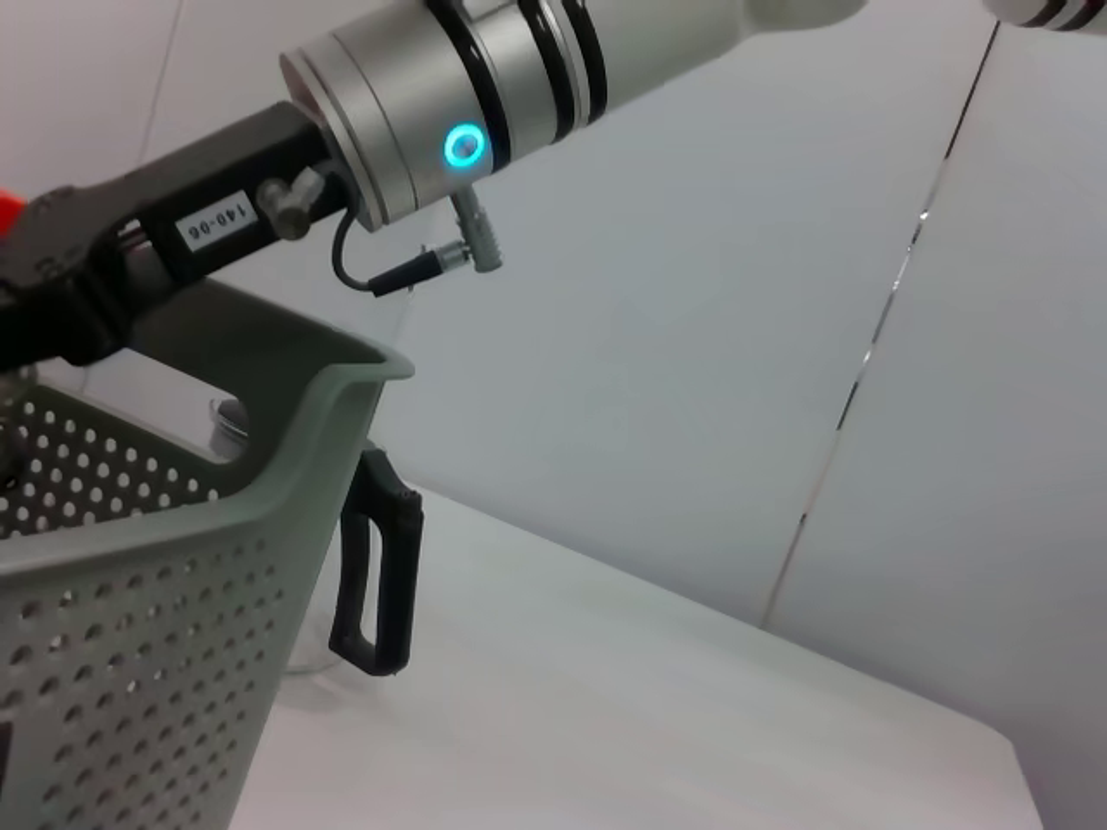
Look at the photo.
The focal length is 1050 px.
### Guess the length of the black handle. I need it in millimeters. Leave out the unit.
104

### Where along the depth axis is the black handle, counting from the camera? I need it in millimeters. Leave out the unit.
501

